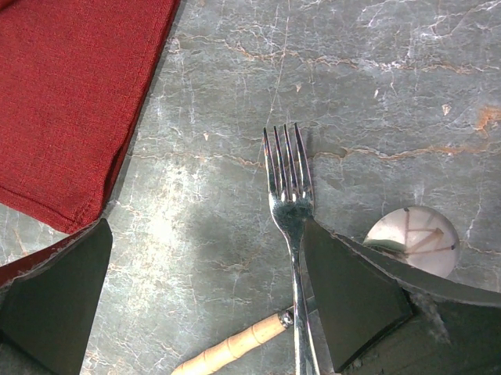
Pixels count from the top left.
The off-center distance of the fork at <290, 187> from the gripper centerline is 4.5 centimeters right.
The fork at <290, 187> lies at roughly 18.2 centimeters from the camera.
